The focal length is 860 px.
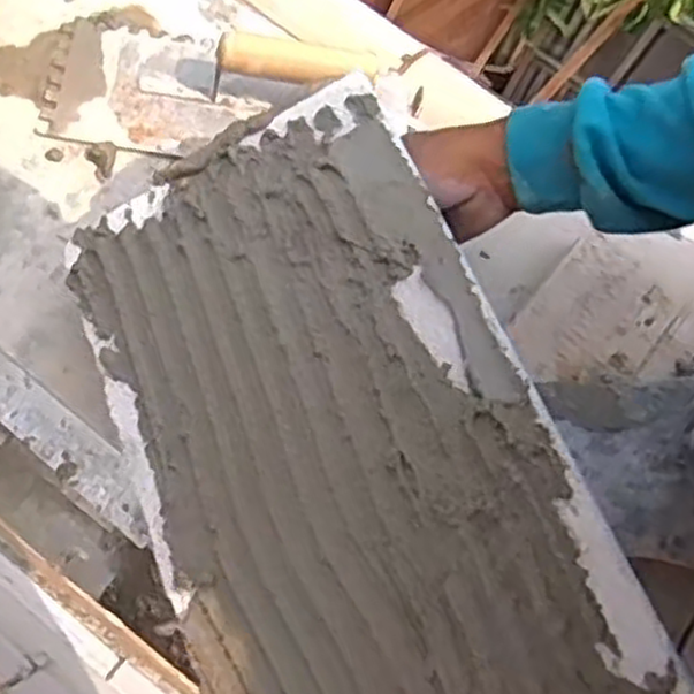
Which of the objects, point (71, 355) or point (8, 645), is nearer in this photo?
point (71, 355)

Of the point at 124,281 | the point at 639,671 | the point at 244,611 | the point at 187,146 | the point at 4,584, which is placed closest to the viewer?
the point at 639,671

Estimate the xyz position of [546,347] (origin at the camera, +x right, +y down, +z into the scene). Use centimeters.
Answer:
(13.1, 0.0, 59.8)

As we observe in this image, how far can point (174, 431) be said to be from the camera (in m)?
0.431

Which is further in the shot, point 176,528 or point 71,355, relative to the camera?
point 71,355

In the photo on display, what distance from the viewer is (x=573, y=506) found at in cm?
37.7

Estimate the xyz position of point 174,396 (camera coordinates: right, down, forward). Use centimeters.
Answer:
(-9.0, 2.5, 43.6)

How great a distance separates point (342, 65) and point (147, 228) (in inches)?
7.79

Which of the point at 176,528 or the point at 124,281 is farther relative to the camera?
the point at 124,281

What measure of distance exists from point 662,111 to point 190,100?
316 mm

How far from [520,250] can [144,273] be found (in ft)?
0.955

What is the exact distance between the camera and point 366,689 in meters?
0.373

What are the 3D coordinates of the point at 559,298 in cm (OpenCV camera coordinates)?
(14.2, -3.3, 60.5)

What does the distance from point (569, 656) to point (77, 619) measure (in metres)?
1.109

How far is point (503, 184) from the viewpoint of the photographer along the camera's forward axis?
0.512 m

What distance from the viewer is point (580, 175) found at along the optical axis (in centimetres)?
47.8

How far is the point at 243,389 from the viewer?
16.71 inches

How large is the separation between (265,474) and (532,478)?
121 millimetres

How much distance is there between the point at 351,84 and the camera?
1.507 ft

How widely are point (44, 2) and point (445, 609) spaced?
513 millimetres

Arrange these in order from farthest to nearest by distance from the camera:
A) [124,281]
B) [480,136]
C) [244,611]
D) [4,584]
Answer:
[4,584] > [480,136] > [124,281] > [244,611]

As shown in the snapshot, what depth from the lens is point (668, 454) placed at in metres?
0.504

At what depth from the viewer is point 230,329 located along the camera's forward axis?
1.425ft
